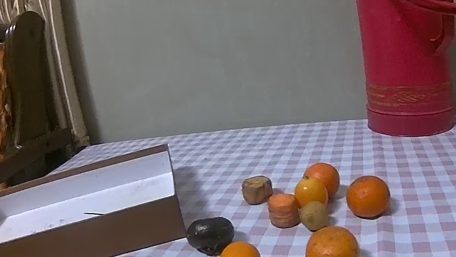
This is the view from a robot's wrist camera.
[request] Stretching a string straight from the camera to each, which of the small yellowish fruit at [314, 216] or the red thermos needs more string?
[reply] The red thermos
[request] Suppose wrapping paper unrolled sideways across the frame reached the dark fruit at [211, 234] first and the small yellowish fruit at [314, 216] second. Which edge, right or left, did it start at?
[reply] Left
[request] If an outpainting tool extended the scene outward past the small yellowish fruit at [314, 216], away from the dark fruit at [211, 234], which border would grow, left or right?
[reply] Right
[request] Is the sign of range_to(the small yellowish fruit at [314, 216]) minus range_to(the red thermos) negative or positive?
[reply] Negative
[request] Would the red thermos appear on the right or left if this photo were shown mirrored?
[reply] Left
